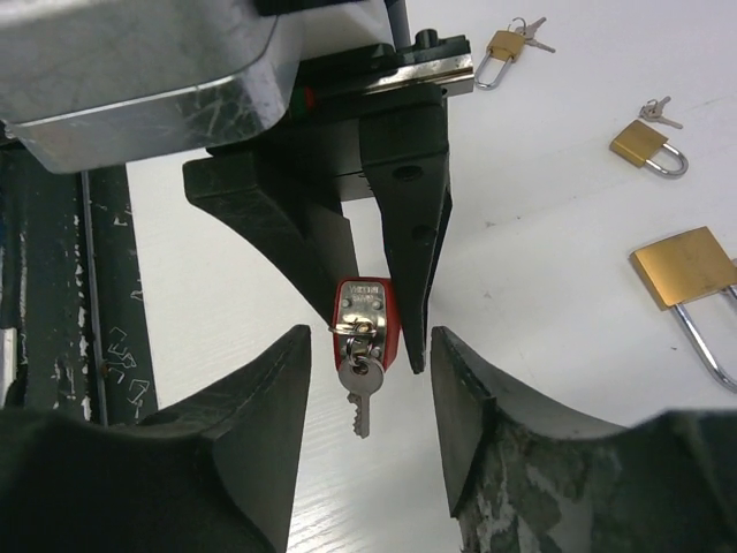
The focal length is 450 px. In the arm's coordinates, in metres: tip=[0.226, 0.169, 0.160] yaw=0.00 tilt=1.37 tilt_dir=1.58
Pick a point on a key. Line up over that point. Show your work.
Key: pixel (361, 389)
Spot straight below the gripper: (370, 338)
Offset right in the image ≈ -0.003 m
Offset up in the image ≈ -0.015 m
Image right, in the arm's axes = (cos(yaw), sin(yaw)) = (cos(0.00), sin(0.00)) = (1.000, 0.000)
Image up, in the arm's axes = (-sin(yaw), cos(yaw)) = (0.000, 1.000)
Move = offset right · image right + offset up · image up = -0.003 · (1.000, 0.000) + (-0.015) · (0.000, 1.000) = (-0.003, -0.015) m
Goal = tip + move = (0.226, 0.169) + (-0.003, -0.015) = (0.223, 0.154) m
Distance to move = √((-0.003)² + (-0.015)²) = 0.015 m
Lined up before the move (within 0.02 m)? 0.015 < 0.02, so yes
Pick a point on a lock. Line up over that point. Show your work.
Lock: pixel (366, 309)
Spot straight below the gripper: (370, 338)
Offset right in the image ≈ -0.001 m
Offset up in the image ≈ 0.009 m
Image right, in the arm's axes = (cos(yaw), sin(yaw)) = (cos(0.00), sin(0.00)) = (1.000, 0.000)
Image up, in the arm's axes = (-sin(yaw), cos(yaw)) = (0.000, 1.000)
Move = offset right · image right + offset up · image up = -0.001 · (1.000, 0.000) + 0.009 · (0.000, 1.000) = (-0.001, 0.009) m
Goal = tip + move = (0.226, 0.169) + (-0.001, 0.009) = (0.225, 0.178) m
Distance to move = √((-0.001)² + 0.009²) = 0.009 m
Lined up before the move (within 0.02 m)? 0.009 < 0.02, so yes
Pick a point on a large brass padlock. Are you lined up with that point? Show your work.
Large brass padlock: pixel (685, 267)
Spot straight below the gripper: (370, 338)
Offset right in the image ≈ 0.210 m
Offset up in the image ≈ 0.101 m
Image right, in the arm's axes = (cos(yaw), sin(yaw)) = (cos(0.00), sin(0.00)) = (1.000, 0.000)
Image up, in the arm's axes = (-sin(yaw), cos(yaw)) = (0.000, 1.000)
Move = offset right · image right + offset up · image up = 0.210 · (1.000, 0.000) + 0.101 · (0.000, 1.000) = (0.210, 0.101) m
Goal = tip + move = (0.226, 0.169) + (0.210, 0.101) = (0.436, 0.270) m
Distance to move = √(0.210² + 0.101²) = 0.233 m
Lined up (within 0.02 m)? 0.233 ≥ 0.02, so no
